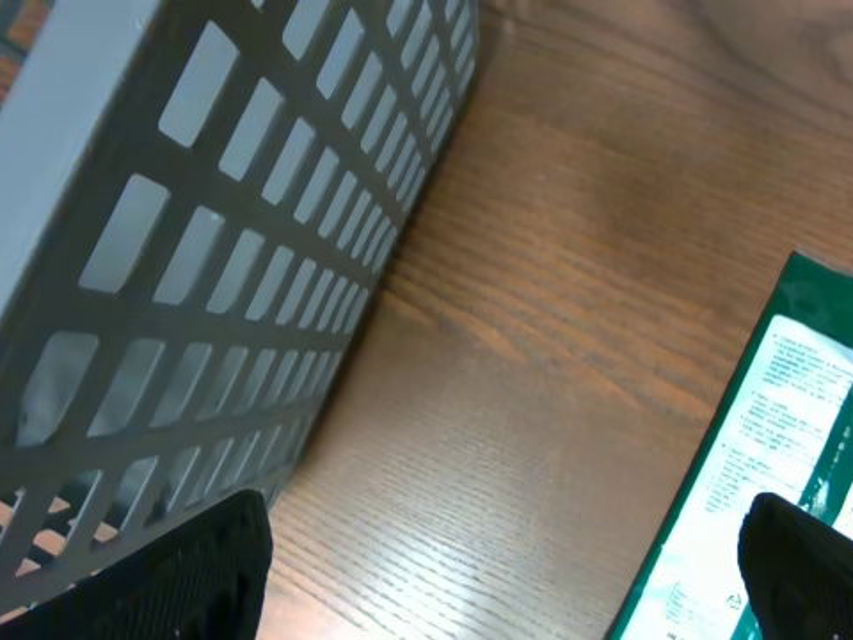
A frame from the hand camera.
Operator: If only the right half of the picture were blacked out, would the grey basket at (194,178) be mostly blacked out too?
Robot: no
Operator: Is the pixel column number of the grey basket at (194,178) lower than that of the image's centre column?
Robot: yes
